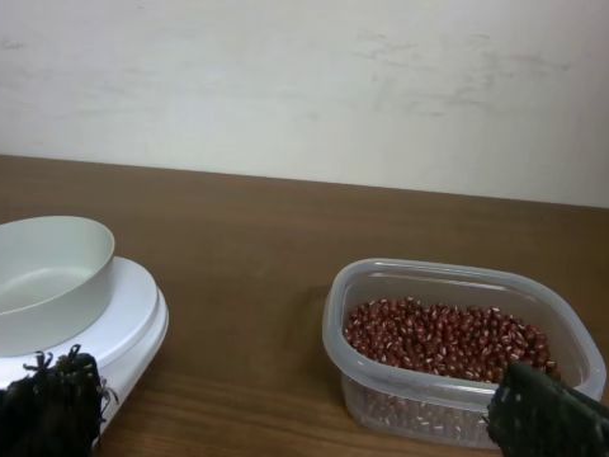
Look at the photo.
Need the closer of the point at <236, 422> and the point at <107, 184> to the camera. The point at <236, 422>.
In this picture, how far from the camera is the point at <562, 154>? 0.561 metres.
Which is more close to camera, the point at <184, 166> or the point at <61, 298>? The point at <61, 298>.
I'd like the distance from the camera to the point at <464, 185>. 0.604 metres.
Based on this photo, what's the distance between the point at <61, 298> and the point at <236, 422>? 0.136 metres.
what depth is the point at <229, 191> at 0.591 metres.
